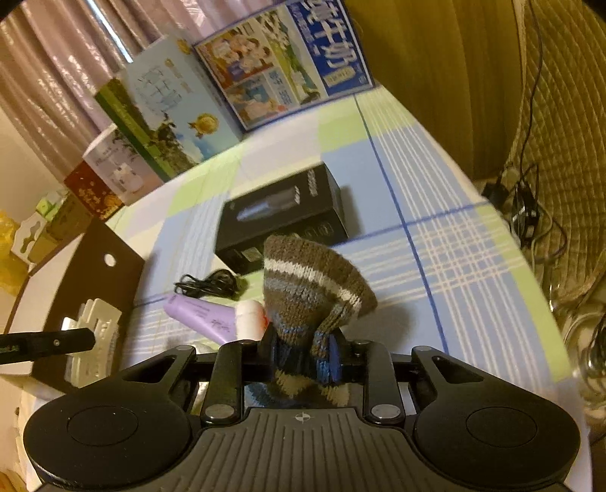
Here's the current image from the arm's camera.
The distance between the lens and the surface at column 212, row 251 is 0.351 m.
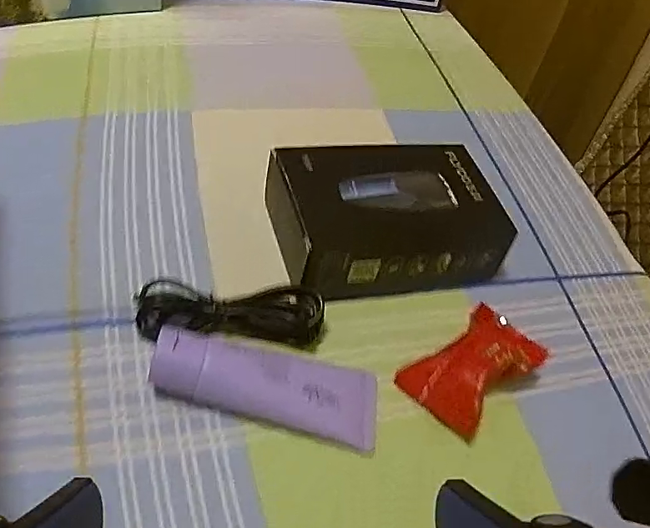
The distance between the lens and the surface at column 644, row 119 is 0.827 m.
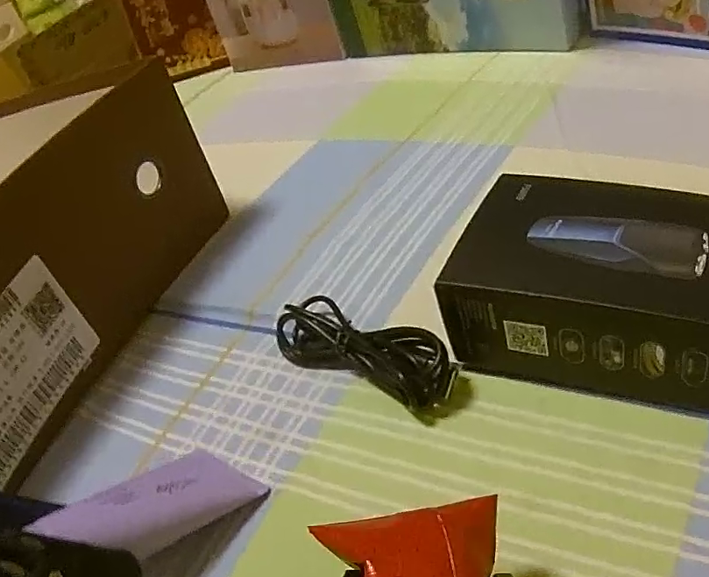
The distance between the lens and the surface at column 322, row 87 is 0.548 m.
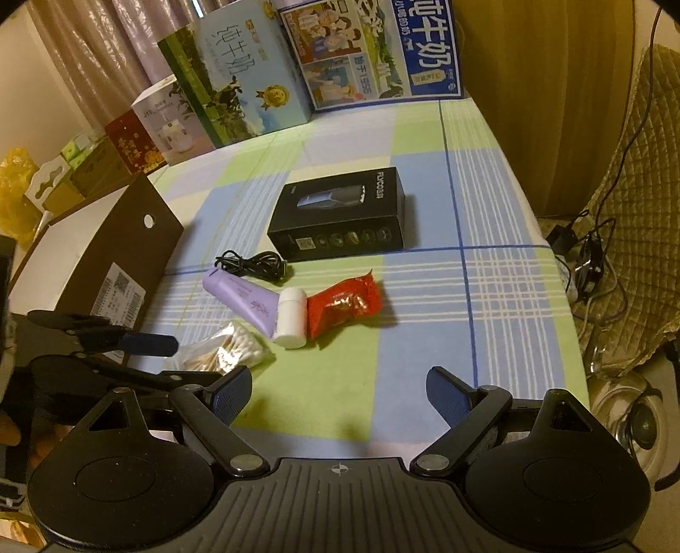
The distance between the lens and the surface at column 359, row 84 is 0.475 m.
